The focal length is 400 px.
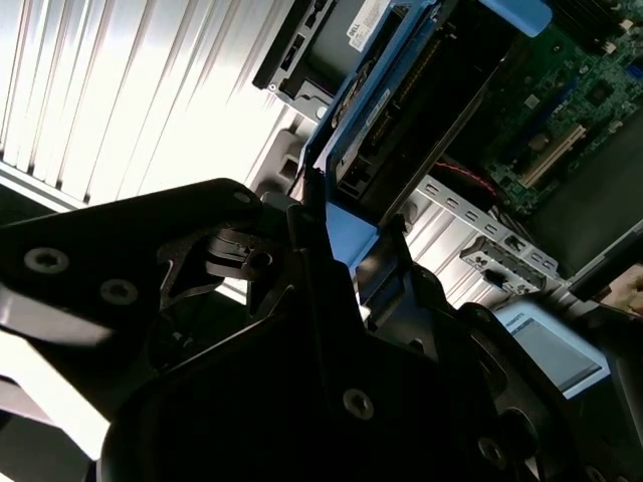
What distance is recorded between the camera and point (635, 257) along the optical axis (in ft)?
1.127

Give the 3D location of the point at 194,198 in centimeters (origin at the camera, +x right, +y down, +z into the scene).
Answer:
(-3.1, -1.0, 9.7)

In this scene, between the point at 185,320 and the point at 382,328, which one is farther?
the point at 185,320

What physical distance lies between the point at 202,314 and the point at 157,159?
0.997 m

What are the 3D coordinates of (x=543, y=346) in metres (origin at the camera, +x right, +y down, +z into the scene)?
(0.334, 0.161, 0.589)

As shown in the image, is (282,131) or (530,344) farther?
(530,344)

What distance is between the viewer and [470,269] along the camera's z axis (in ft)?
1.855

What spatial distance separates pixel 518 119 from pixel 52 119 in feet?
1.853

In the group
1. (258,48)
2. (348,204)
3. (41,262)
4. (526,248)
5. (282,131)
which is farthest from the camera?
(282,131)

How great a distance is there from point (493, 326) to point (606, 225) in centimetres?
33.4

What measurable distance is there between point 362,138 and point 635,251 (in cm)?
33.0

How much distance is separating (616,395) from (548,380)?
64.9cm

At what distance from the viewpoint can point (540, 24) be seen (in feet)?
0.376

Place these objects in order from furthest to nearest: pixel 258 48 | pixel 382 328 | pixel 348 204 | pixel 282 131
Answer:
1. pixel 282 131
2. pixel 258 48
3. pixel 348 204
4. pixel 382 328

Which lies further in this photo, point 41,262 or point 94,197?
point 94,197

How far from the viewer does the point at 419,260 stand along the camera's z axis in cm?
56.3

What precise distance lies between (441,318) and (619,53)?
46.0 centimetres

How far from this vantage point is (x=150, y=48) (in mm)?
447

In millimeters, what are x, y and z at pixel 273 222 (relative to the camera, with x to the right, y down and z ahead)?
(-13, -5, 115)

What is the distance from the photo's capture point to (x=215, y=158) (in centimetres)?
50.8

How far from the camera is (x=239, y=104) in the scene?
47.3cm

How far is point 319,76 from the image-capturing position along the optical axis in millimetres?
298

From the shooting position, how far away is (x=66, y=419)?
65 millimetres
